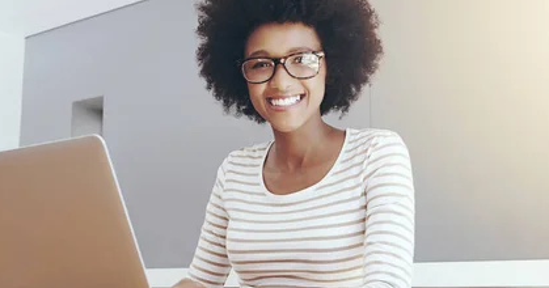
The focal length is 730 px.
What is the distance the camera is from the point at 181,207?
10.6 ft

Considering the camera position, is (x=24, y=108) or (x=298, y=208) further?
(x=24, y=108)

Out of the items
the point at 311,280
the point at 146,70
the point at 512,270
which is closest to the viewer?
the point at 311,280

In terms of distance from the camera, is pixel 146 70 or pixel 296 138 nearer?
pixel 296 138

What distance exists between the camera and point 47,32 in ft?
13.0

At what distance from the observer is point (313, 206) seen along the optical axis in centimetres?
134

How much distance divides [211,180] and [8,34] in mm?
1699

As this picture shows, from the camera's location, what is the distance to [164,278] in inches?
122

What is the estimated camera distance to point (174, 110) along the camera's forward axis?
3320mm

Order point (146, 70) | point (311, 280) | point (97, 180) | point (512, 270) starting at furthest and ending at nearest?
point (146, 70) > point (512, 270) > point (311, 280) > point (97, 180)

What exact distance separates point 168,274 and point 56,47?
153cm

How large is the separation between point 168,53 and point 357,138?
7.00 ft

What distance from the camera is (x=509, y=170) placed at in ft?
7.88

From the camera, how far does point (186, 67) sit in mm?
3306

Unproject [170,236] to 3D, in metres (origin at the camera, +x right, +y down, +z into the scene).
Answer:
(-0.46, 0.41, 3.24)

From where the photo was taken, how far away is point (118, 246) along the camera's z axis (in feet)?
2.17

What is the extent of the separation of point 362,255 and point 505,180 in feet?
4.10

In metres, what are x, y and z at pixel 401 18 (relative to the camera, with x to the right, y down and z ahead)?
(0.46, -0.46, 2.70)

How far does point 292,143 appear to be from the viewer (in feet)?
4.82

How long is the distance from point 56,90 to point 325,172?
9.05 feet

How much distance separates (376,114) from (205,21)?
1.19 metres

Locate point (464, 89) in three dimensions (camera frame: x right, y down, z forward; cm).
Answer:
(65, -18, 253)

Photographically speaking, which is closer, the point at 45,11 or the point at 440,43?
the point at 440,43
